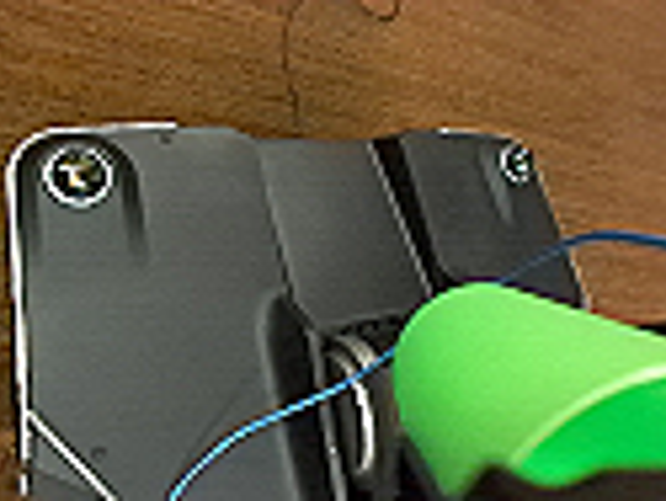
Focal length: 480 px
Query: If I'm looking through this camera, how far away is the spot at column 428, row 269?
A) 57.4 cm B) 27.2 cm C) 12.9 cm
Result: A) 57.4 cm
Query: What's the z-distance of the bright green plastic bowl @ column 556, row 386 from the camera?
A) 14.2 cm B) 2.5 cm C) 8.0 cm D) 4.5 cm
Result: A) 14.2 cm
Query: Find the distance between the spot at column 514, row 402 and the camera.
A) 14.5 cm B) 51.3 cm C) 96.4 cm D) 27.3 cm
Result: A) 14.5 cm
Query: Between the bright green plastic bowl @ column 556, row 386 and the spot at column 98, row 221, what's the distance?
A) 39.2 cm B) 81.6 cm C) 169.7 cm D) 352.9 cm
Result: A) 39.2 cm
Query: Which is more close to camera, the spot at column 13, row 253 or the spot at column 642, row 450?
A) the spot at column 13, row 253 B) the spot at column 642, row 450
Result: B) the spot at column 642, row 450
